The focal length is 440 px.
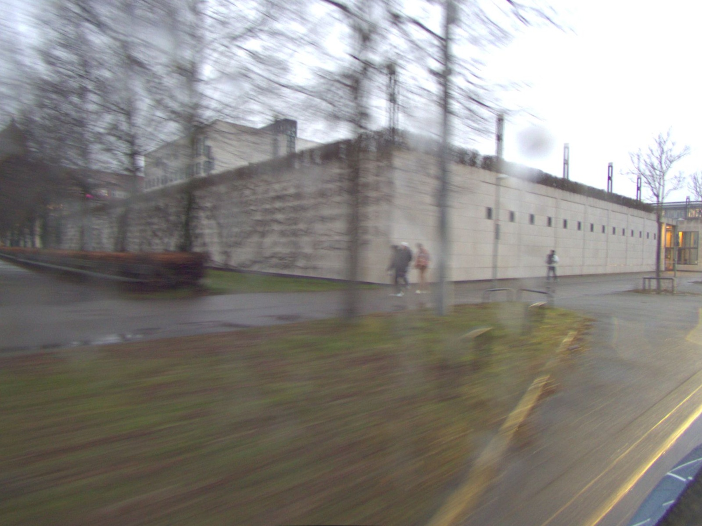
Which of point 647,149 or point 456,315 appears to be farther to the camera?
point 647,149

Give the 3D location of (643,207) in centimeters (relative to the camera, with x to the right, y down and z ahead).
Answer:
(2597, -480, 3991)

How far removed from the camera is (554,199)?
27564mm

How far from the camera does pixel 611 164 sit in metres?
39.0

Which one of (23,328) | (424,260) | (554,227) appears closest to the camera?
(23,328)

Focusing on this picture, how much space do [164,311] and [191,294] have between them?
296 cm

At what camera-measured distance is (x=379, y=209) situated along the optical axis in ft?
59.6

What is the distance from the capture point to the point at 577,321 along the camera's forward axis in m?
8.87

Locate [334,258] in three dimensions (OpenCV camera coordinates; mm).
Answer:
(-757, -203, 20216)

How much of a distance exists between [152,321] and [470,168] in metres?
17.1

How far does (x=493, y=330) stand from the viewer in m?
7.53

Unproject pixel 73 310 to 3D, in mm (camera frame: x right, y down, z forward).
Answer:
(-5699, 953, 8704)

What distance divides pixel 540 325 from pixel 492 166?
55.8 feet

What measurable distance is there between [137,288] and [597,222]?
31.9 meters

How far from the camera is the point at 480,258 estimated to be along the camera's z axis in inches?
870

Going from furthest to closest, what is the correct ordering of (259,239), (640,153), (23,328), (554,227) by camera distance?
(554,227) > (259,239) > (640,153) > (23,328)

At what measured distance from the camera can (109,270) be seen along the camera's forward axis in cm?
1530

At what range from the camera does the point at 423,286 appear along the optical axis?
50.5ft

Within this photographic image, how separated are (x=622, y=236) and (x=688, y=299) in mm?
22983

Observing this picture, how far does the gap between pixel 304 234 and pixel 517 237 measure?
11.9 m

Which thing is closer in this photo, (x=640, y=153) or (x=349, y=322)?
(x=349, y=322)

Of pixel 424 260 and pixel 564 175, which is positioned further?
pixel 564 175

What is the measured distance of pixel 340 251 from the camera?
19929 millimetres
